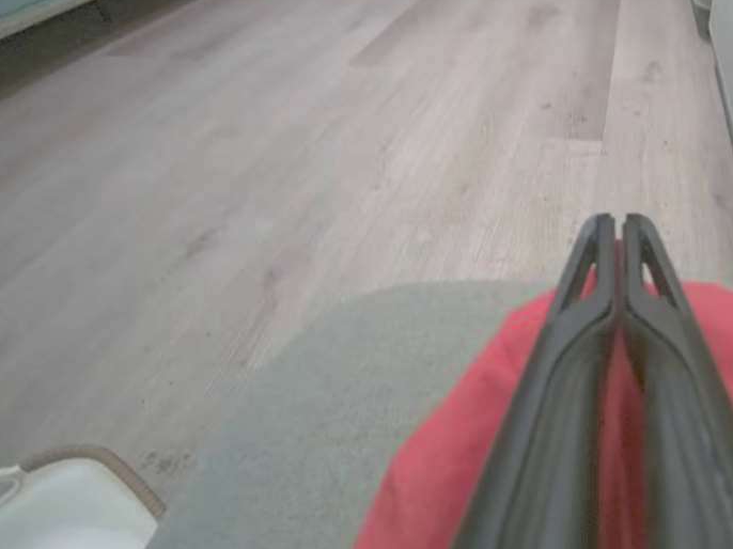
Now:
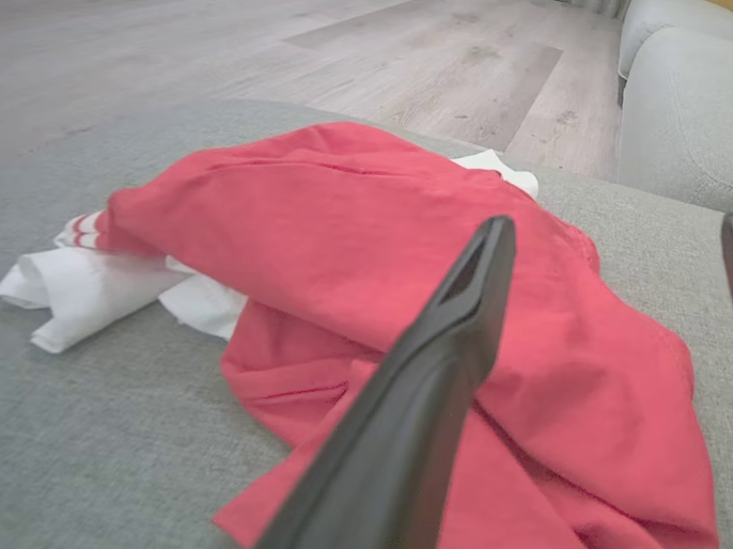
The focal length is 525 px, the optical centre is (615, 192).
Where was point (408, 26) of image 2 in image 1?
[460, 2]
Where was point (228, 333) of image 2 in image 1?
out of view
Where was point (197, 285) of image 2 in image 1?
out of view
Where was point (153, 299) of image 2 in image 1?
out of view
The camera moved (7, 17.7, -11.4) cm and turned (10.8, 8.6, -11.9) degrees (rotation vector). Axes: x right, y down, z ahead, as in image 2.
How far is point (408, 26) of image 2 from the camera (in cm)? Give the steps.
In image 1: (460, 2)
Lens distortion: small
Corrected for the turn = (460, 2) rotated by (-10.8, -8.6, 11.9) degrees = (415, 66)
Parallax in y = 66 - 26 = 40 px
Pixels from centre = 66 - 192 = -126 px
Depth = (focal length · move down - pixels from centre · move ahead) / parallax = (525 · 17.7 - (-126) · (-11.4)) / 40 = (9292.5 - 1436.4) / 40 = 7856.1 / 40 = 196.4 cm
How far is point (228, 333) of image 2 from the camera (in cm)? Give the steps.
In image 1: out of view, so can't triangulate
Depth by eye ≈ 18.1 cm
